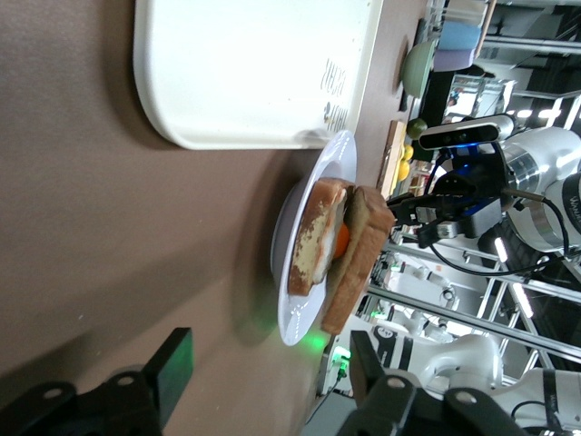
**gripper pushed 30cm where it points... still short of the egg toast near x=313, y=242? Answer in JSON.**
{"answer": false}

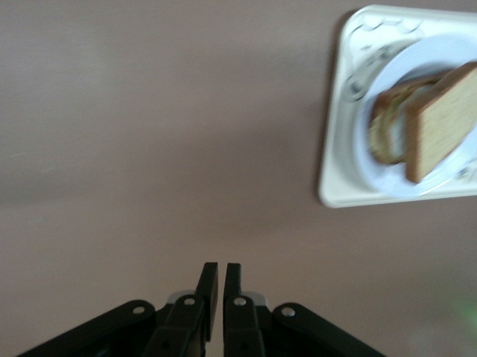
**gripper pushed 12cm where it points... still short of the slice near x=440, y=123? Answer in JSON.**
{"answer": true}

